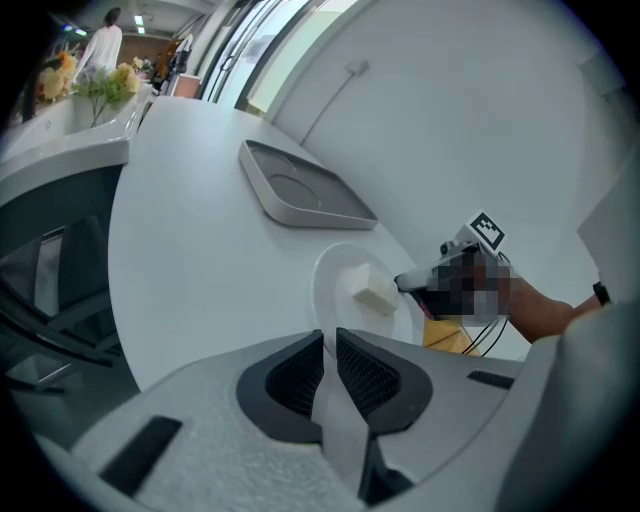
Q1. Tell me the distance from the viewpoint to the surface at (x=283, y=246). [centimeters]
A1. 17.5 cm

Q2. What distance separates the surface at (x=255, y=169) from the camera, in centimeters?
A2. 19.6 cm

Q3. Quick one: depth of the surface at (x=256, y=182), in centimeters?
A3. 19.5 cm

